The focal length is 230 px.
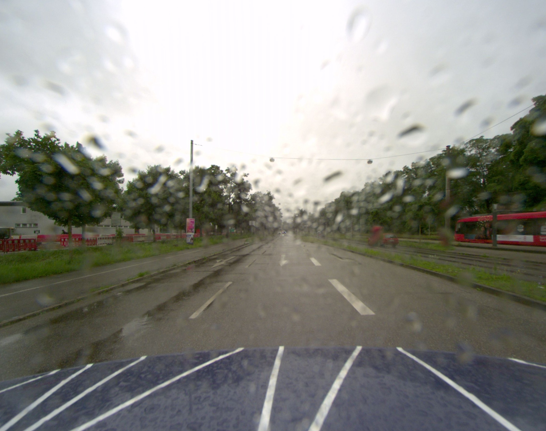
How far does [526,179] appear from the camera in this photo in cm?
2310

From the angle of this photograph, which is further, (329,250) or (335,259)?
(329,250)

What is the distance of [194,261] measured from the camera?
13.2m

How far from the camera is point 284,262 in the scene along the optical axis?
1196 cm

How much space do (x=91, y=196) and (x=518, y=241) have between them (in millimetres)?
32746

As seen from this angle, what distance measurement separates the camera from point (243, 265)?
1145 centimetres

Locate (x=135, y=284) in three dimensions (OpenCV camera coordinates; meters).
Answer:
(-4.53, 2.29, 7.65)

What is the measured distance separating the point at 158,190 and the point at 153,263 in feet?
63.9

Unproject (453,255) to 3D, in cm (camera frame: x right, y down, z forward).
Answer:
(1473, 332, 1793)

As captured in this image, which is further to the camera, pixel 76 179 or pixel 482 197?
pixel 482 197

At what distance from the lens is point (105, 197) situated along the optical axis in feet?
36.9

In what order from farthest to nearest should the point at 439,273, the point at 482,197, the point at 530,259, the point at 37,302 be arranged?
the point at 482,197 > the point at 530,259 > the point at 439,273 > the point at 37,302

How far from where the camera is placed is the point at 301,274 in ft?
28.5

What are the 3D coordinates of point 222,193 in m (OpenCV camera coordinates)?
(-7.96, -3.33, 37.43)

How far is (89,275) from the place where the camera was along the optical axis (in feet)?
29.6

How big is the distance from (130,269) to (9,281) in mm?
3566

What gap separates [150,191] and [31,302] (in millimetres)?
24577

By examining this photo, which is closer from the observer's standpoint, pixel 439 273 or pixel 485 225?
pixel 439 273

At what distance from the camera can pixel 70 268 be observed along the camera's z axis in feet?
32.6

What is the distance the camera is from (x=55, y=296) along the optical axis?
617 centimetres

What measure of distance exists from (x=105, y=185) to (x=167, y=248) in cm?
769

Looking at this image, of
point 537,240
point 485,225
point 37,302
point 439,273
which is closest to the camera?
point 37,302

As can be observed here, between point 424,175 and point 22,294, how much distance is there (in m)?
58.6
